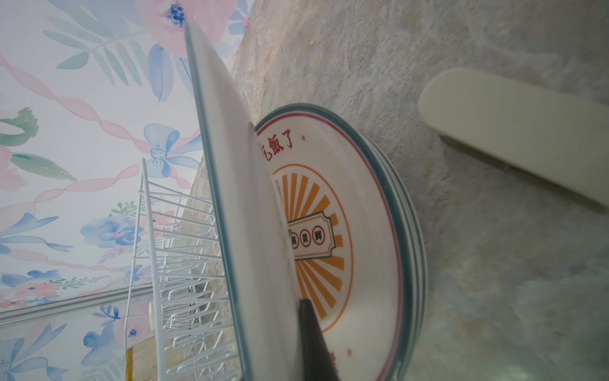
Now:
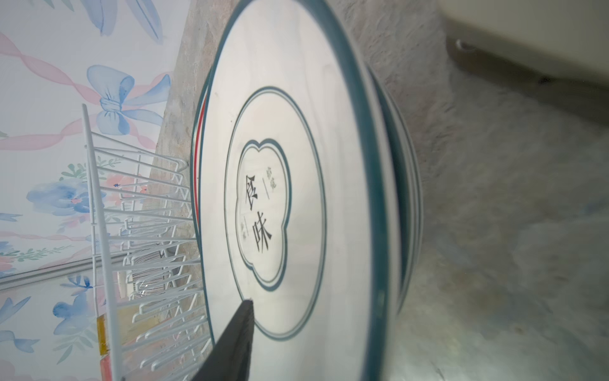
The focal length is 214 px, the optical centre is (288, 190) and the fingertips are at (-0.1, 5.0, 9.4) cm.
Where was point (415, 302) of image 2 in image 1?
[431, 350]
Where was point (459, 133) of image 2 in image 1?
[456, 198]
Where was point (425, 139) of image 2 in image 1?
[428, 201]
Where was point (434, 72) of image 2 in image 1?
[431, 147]
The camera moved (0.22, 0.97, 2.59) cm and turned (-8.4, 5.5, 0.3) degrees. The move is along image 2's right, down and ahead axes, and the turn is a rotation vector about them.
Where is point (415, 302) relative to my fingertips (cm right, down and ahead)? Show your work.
Match in image 1: (431, 350)
Lens distortion: small
Corrected for the turn = (431, 350) rotated by (8.4, -5.5, -0.3) degrees = (393, 298)
Disparity in x = 393 - 415 = -22 px
Pixels from centre = 393 - 288 = 105 px
Depth = (focal length * move right - pixels from centre * move ahead) / disparity = (214 * 0.22 - 105 * 2.59) / (-22) = (47.08 - 271.95) / (-22) = -224.87 / (-22) = 10.2 cm
Right of the camera: about 6.1 cm
Down from the camera: about 5.0 cm
Offset = (right, down, depth) - fingertips = (6.1, 5.0, 10.2) - (-0.1, 5.0, 9.4) = (6.2, 0.0, 0.8) cm
Between the fingers? no
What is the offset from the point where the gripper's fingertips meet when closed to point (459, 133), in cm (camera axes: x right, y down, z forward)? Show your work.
Match in image 1: (456, 198)
Lens distortion: small
Corrected for the turn = (456, 198) rotated by (8.4, -5.5, -0.3) degrees = (426, 166)
Disparity in x = 426 - 459 = -33 px
Pixels from centre = 426 - 288 = 138 px
Depth = (focal length * move right - pixels from centre * move ahead) / disparity = (214 * 0.22 - 138 * 2.59) / (-33) = (47.08 - 357.42) / (-33) = -310.34 / (-33) = 9.4 cm
Right of the camera: about 7.6 cm
Down from the camera: about -2.3 cm
Offset = (right, down, depth) - fingertips = (7.6, -2.3, 9.4) - (-0.1, 5.0, 9.4) = (7.7, -7.3, 0.0) cm
Between the fingers? no
